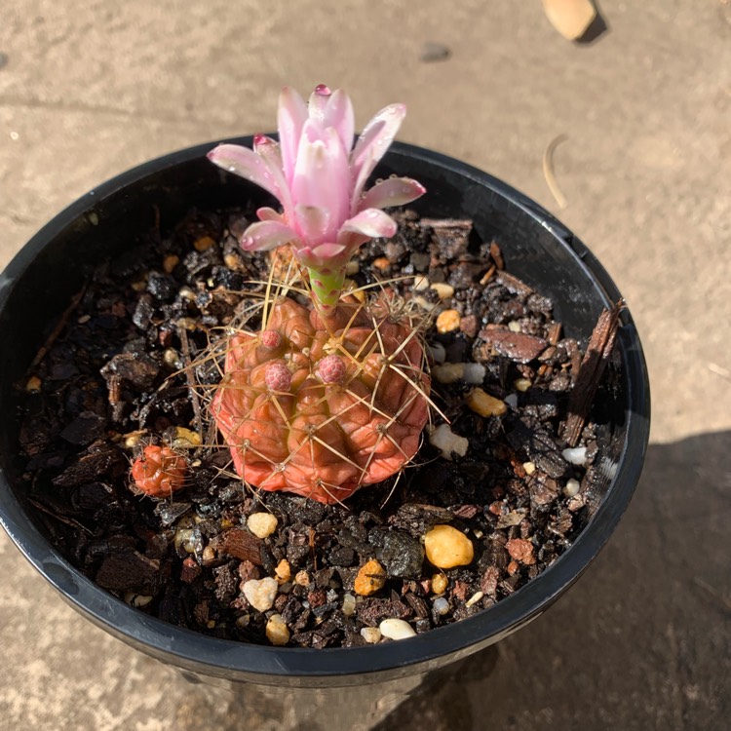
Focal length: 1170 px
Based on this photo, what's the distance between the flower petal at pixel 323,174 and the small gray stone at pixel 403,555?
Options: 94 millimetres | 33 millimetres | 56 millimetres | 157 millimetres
94 millimetres
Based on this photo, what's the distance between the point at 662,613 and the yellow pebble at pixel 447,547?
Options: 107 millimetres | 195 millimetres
107 millimetres
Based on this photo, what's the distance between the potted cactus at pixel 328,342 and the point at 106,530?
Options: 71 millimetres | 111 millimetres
71 millimetres
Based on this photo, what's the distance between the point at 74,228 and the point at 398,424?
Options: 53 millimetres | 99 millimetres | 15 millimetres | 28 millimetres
99 millimetres
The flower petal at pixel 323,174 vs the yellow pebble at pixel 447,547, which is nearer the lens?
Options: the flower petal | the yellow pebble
the flower petal
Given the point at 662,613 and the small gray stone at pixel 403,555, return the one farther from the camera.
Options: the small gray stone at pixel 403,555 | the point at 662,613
the point at 662,613
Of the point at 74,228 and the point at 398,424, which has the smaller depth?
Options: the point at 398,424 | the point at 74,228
the point at 398,424
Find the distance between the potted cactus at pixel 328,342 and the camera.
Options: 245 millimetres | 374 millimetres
245 millimetres
